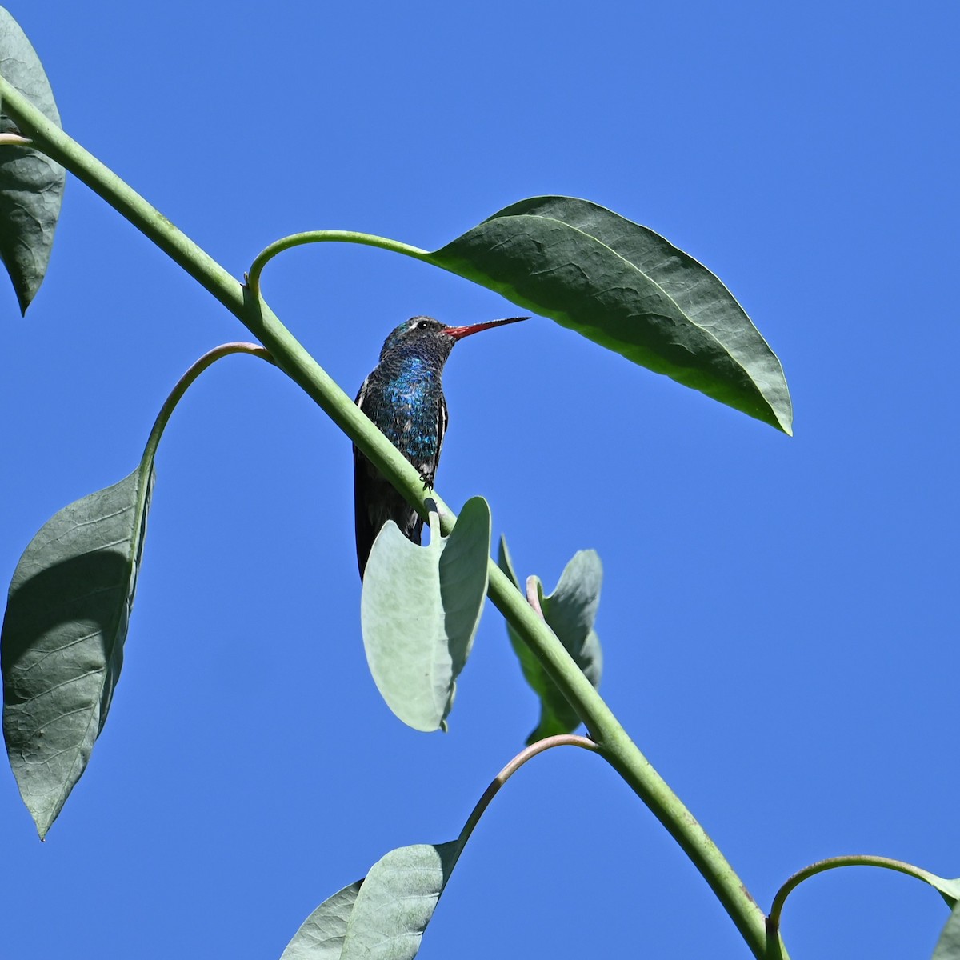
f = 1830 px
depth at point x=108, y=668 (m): 0.245
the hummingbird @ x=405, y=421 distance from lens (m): 0.421
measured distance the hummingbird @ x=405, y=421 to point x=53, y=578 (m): 0.182
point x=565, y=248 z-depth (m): 0.229
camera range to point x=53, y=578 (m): 0.246
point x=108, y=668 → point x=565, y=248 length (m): 0.083
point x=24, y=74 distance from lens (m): 0.246
